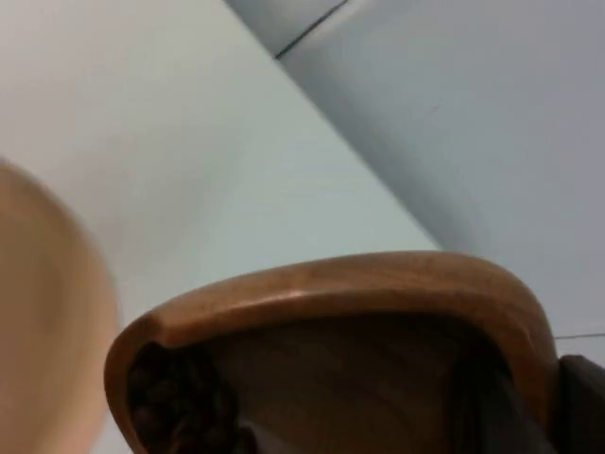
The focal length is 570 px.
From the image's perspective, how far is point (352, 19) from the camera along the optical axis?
45.1 cm

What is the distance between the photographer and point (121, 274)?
0.368 metres

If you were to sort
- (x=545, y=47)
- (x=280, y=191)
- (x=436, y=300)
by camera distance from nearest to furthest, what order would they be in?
(x=436, y=300) → (x=545, y=47) → (x=280, y=191)

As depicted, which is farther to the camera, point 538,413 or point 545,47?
point 545,47

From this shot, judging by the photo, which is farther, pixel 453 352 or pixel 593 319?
pixel 593 319

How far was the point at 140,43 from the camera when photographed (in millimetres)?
410

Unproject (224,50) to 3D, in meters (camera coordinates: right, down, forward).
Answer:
(-0.060, -0.150, 0.451)

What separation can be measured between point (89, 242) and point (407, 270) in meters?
0.295

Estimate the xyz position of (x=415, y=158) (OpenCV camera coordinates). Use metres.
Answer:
(0.104, -0.078, 0.526)

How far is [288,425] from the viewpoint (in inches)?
5.17

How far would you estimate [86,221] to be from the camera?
0.363 meters

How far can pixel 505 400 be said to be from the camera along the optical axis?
0.097 meters

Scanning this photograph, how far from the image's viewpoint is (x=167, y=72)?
41.8 cm

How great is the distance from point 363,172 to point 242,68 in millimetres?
137

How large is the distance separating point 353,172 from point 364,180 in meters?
0.013

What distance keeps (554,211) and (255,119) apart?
0.260 metres

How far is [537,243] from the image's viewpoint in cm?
52.5

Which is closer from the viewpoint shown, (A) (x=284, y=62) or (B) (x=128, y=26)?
(B) (x=128, y=26)

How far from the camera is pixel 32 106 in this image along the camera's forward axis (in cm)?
35.9

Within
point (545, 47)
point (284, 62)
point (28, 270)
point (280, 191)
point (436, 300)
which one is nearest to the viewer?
point (436, 300)

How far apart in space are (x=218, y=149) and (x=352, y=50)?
0.142 metres

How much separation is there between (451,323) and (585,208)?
16.07 inches

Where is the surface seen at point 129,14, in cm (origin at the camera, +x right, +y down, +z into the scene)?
(-12.1, -16.2, 41.1)
